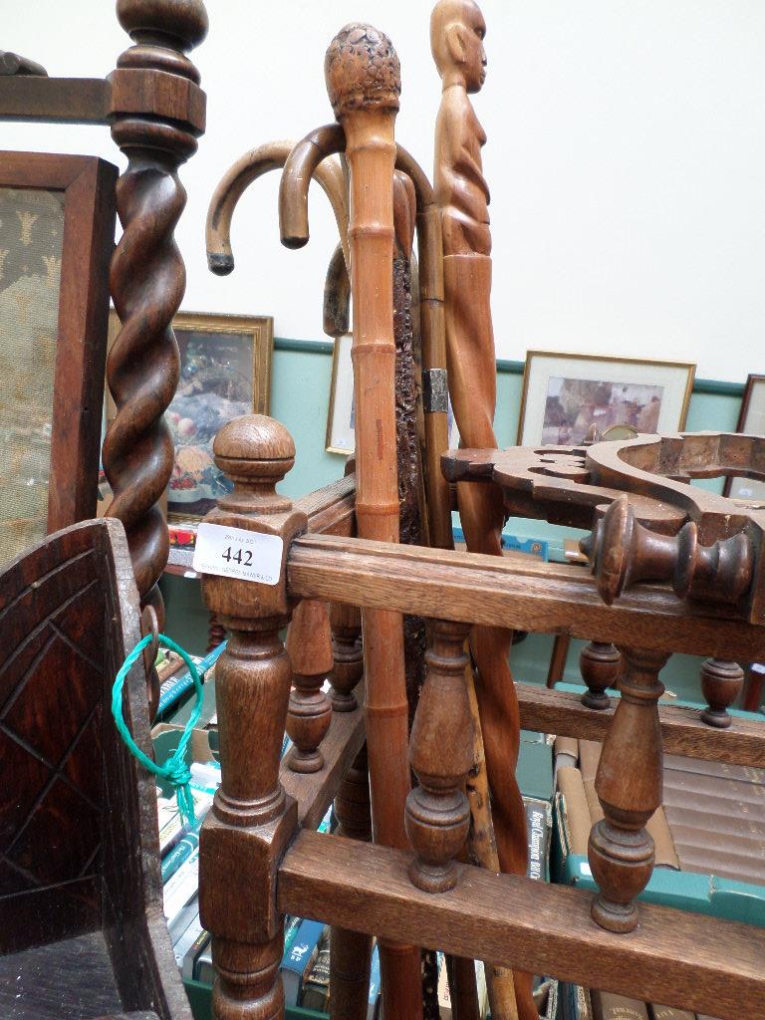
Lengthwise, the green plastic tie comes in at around ten centimetres.
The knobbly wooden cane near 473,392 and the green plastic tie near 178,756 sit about thirty-six centimetres from each other.
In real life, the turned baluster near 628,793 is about sixteen centimetres long.
